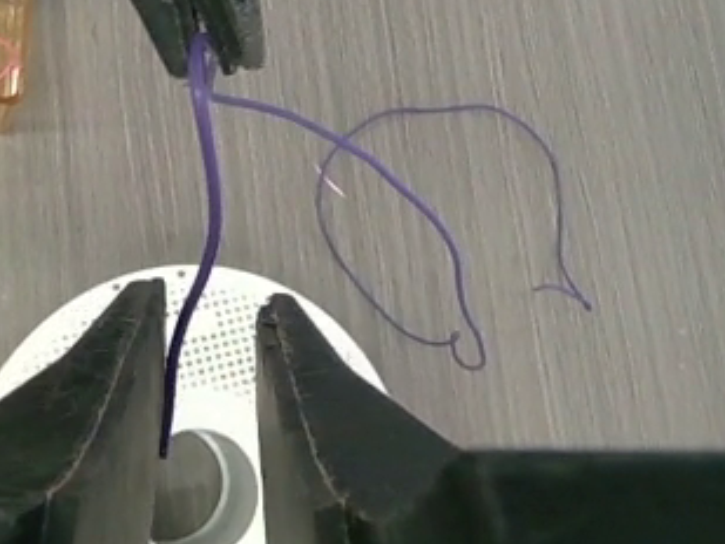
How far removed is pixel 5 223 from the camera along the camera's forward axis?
0.441 meters

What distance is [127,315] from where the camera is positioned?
12.5 centimetres

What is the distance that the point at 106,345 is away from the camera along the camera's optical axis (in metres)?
0.111

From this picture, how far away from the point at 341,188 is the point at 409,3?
0.127m

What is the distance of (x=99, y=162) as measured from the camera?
0.464 m

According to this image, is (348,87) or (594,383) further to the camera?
(594,383)

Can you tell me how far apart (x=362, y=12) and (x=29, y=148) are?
21.2 cm

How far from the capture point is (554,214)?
1.878 feet

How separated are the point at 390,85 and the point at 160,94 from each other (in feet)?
0.452

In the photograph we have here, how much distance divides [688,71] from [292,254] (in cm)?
30.9

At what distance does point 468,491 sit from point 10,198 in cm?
44.8

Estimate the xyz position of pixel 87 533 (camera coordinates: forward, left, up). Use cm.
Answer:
(6.3, 1.9, -1.8)

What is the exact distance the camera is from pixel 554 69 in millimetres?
588

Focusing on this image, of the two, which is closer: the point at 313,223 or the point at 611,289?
the point at 313,223

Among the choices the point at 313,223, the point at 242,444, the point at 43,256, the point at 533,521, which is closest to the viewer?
the point at 533,521

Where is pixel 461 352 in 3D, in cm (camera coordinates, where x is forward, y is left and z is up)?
(53.4, -5.3, -4.4)

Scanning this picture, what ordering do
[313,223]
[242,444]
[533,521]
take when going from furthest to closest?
1. [313,223]
2. [242,444]
3. [533,521]

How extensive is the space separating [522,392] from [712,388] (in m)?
0.132

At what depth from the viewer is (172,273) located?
0.408 m

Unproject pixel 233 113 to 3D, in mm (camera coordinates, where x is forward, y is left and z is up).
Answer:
(498, 71, 87)

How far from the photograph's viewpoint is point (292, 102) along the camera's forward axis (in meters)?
0.513

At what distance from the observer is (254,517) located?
0.412 meters

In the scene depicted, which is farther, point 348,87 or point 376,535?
point 348,87
